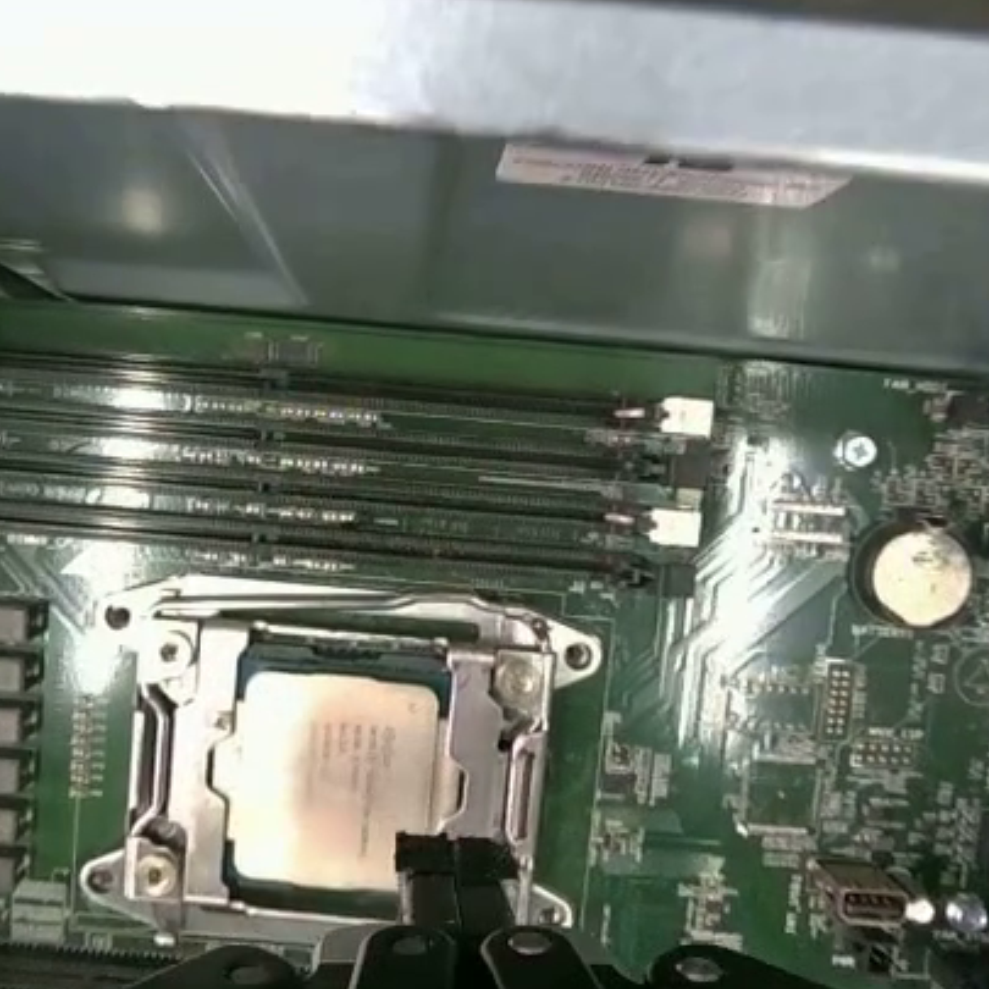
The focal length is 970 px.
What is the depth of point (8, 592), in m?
0.20
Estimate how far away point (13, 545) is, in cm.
19.9
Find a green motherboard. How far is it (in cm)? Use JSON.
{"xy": [785, 716], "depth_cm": 20.2}
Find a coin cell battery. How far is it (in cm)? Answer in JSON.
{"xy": [912, 570], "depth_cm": 19.4}
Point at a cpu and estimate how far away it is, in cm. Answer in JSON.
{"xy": [340, 765], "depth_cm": 19.4}
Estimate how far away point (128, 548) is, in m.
0.20
